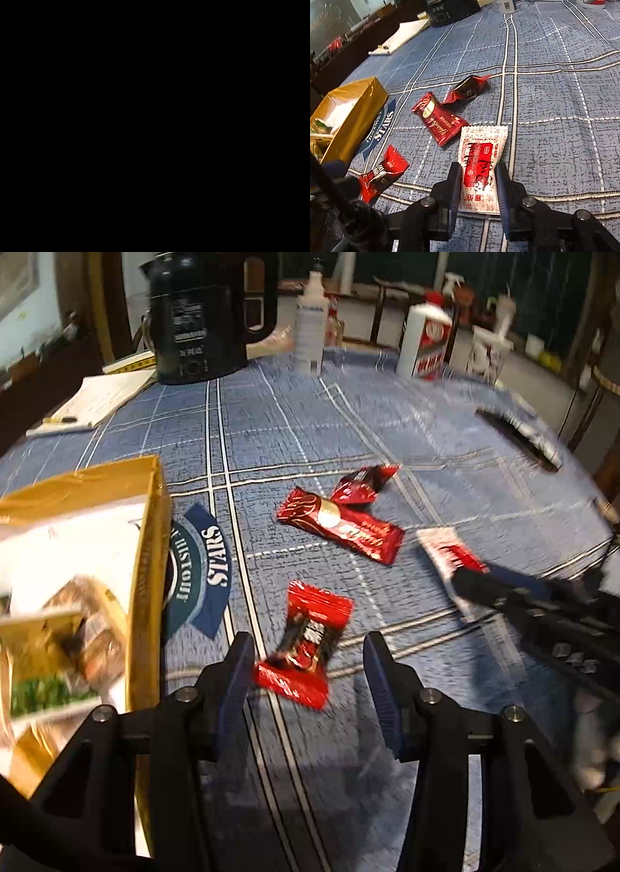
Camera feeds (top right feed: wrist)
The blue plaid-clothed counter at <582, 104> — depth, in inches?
About 5.4 inches
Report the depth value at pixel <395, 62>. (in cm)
About 37.3 centimeters
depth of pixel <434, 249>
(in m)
About 0.110 meters
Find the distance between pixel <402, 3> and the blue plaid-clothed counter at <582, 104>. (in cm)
About 166.6 centimeters
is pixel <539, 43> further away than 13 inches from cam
No
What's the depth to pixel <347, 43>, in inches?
About 42.6 inches
